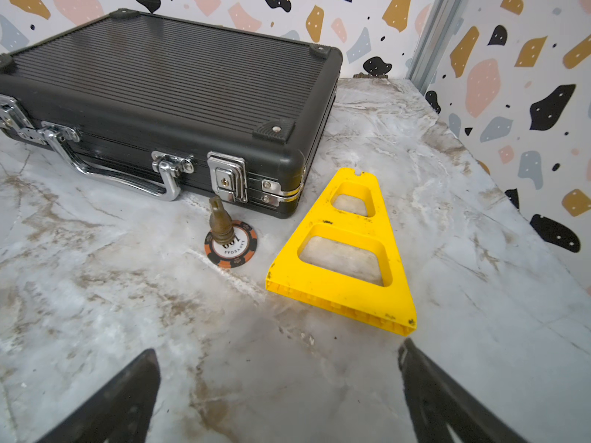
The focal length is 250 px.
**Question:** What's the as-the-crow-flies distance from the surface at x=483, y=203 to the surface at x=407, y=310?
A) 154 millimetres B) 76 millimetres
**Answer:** A

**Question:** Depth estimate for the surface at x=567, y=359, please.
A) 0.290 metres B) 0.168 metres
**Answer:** B

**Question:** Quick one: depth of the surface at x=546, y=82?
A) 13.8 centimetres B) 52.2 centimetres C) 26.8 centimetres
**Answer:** C

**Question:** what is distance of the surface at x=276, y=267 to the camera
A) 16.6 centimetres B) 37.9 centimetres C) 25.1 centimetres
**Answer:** A

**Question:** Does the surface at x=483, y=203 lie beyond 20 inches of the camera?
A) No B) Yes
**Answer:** A

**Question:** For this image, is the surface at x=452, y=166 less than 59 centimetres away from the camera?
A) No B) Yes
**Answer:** B

